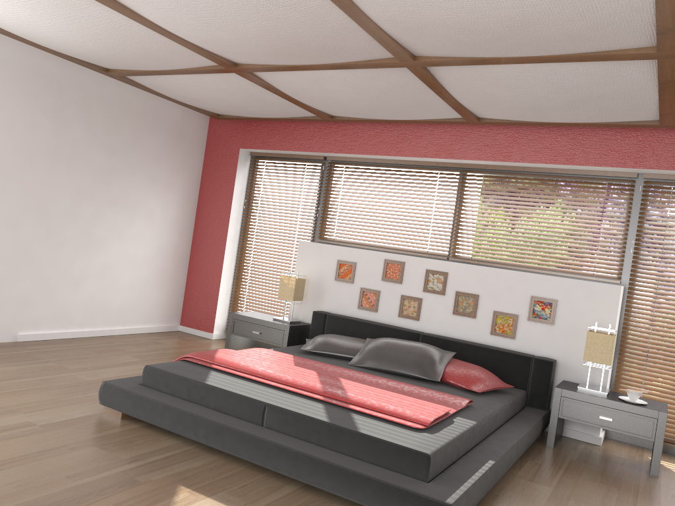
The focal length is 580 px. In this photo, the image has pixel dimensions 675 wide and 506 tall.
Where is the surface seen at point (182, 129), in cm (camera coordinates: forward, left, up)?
(627, 166, 133)

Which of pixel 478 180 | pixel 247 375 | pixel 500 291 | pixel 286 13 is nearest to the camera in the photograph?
pixel 286 13

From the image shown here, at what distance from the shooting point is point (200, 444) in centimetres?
320

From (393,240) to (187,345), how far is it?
2301 mm

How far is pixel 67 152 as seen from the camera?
5.14 m

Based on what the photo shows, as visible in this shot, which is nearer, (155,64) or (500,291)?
(155,64)

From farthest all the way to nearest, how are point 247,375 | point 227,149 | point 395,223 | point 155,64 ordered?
point 227,149 → point 395,223 → point 155,64 → point 247,375

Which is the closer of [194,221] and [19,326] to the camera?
[19,326]

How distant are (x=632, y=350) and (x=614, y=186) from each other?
1.31m

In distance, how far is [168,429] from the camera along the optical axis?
3.20 meters

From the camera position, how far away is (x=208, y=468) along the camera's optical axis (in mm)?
2893

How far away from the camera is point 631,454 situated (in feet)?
13.9

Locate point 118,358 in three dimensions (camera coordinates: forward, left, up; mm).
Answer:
(4877, 1823, -883)

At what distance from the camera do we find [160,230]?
619 centimetres

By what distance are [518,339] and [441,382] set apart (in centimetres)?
85

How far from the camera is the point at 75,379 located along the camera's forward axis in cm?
408

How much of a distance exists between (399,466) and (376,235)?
10.5 feet

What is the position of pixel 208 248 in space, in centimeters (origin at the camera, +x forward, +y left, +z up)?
(649, 143, 5)

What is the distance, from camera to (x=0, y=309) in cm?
480

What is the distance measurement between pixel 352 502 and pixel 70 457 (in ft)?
4.46

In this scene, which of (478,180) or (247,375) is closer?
(247,375)

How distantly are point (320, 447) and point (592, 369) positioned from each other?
2538mm

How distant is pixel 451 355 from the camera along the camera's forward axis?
14.5ft
